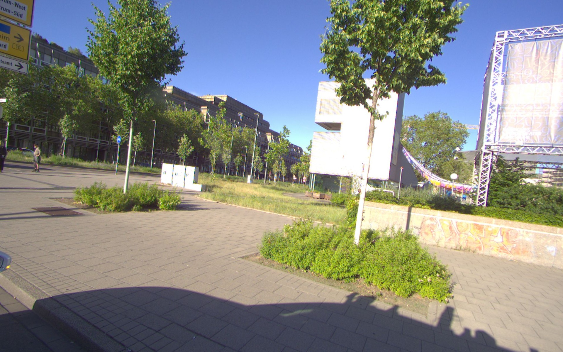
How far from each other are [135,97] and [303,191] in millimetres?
30351

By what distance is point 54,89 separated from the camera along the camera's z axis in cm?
4997

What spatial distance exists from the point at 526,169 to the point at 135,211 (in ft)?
55.5

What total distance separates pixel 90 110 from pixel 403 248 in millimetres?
58719

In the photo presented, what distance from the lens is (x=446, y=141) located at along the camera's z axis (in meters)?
70.0

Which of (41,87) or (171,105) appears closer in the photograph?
(171,105)

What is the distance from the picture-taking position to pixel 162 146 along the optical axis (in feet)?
249

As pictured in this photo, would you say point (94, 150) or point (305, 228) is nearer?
point (305, 228)

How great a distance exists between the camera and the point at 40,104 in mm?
46008

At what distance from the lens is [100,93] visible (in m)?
52.0

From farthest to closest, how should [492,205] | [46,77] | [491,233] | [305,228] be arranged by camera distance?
1. [46,77]
2. [492,205]
3. [491,233]
4. [305,228]

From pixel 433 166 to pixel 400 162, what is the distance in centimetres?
4325

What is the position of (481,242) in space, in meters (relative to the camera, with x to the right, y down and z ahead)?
(5.13, 1.45, 7.47)

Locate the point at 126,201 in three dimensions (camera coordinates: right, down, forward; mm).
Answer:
(-4190, 459, 7738)

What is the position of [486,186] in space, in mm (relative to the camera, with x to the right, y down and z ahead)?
(10010, 130, 14188)

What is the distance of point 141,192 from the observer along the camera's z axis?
845 cm

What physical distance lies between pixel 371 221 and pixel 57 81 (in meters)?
60.7

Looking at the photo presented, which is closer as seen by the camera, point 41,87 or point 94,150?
point 41,87

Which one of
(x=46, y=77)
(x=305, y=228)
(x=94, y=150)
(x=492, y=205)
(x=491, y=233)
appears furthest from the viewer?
(x=94, y=150)

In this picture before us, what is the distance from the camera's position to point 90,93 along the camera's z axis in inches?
2082

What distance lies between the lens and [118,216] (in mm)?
7057

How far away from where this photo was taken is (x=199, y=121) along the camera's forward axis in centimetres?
7798

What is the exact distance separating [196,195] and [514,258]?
498 inches
